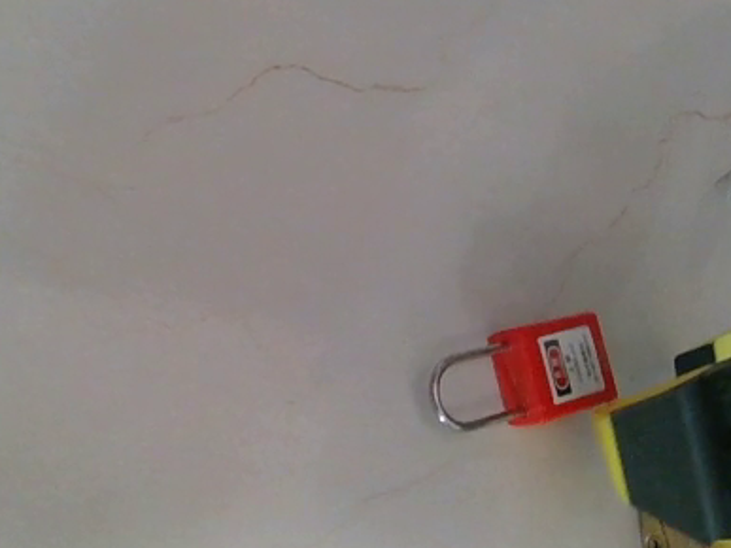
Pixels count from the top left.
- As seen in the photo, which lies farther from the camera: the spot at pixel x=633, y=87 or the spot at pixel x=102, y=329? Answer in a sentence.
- My answer is the spot at pixel x=633, y=87.
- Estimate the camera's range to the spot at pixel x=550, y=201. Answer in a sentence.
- The camera is 34.8 cm from the spot at pixel x=550, y=201.
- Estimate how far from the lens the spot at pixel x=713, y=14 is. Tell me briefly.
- Roughly 45.4 cm.
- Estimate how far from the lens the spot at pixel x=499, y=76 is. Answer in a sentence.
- That's 35.0 cm.
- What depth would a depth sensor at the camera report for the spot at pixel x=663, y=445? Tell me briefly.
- 25.5 cm.
